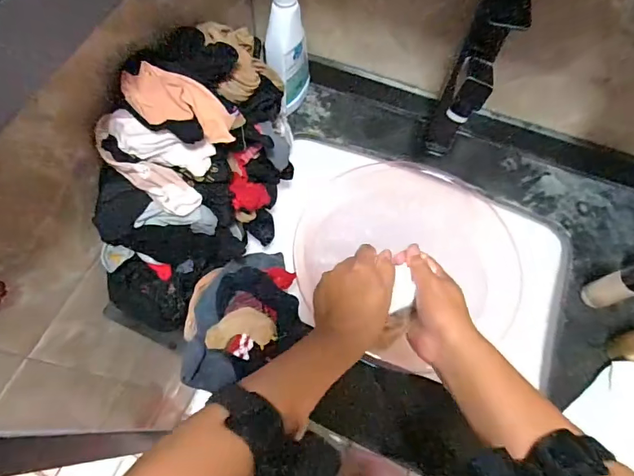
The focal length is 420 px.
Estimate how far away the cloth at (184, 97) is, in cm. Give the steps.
Edges: (120, 83), (234, 124)
Physical size: about 12.7 cm
Size in the image = sqrt((234 - 120)^2 + (124 - 83)^2) = 121 px
Depth = focal length * physical size / size in the image = 420 * 12.7 / 121 = 44.1 cm
